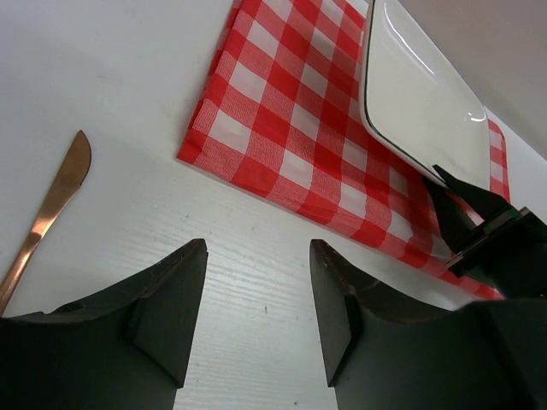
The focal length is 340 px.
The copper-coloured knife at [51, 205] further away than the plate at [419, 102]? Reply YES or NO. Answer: NO
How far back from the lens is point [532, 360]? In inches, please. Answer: Approx. 1.2in
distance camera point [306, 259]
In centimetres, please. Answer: Approx. 28.9cm
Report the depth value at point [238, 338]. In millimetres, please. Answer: Approx. 241mm
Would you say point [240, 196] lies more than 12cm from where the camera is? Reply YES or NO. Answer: YES
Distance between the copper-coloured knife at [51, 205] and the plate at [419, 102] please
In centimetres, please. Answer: Approx. 33.6cm
